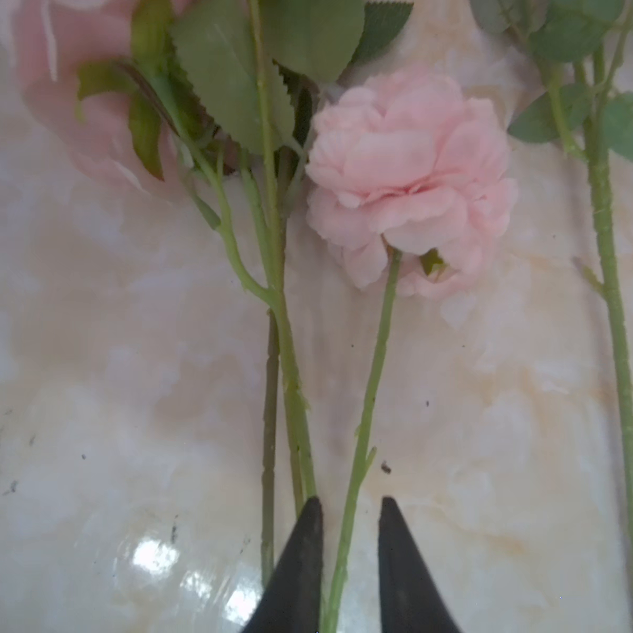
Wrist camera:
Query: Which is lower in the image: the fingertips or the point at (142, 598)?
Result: the point at (142, 598)
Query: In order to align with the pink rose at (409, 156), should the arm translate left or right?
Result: right
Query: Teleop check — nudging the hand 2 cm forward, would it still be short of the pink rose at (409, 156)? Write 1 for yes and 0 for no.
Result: 1
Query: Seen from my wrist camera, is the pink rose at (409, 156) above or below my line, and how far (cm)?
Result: 8.0 up
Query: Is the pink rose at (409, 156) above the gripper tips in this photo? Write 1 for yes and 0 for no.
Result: 1
